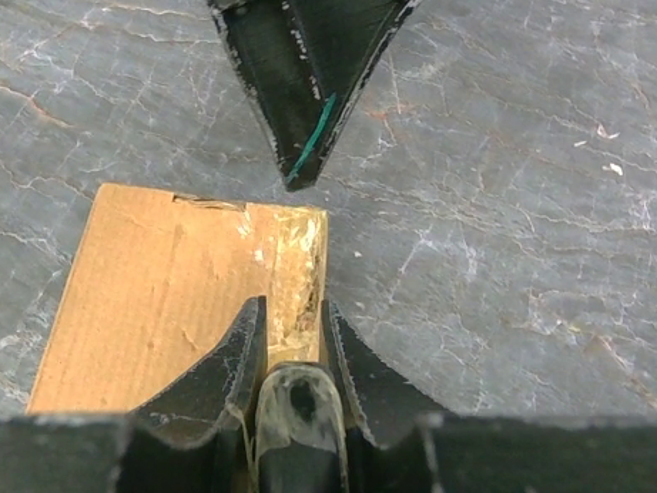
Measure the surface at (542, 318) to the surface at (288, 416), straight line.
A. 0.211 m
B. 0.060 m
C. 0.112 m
A

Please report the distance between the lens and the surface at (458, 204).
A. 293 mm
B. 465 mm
A

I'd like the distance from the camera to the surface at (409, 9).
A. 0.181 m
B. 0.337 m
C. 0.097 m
A

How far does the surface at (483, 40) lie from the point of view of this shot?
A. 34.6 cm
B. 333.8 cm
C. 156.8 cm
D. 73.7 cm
A

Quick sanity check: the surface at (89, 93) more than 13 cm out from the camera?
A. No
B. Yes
B

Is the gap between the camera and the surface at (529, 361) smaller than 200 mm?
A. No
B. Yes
A

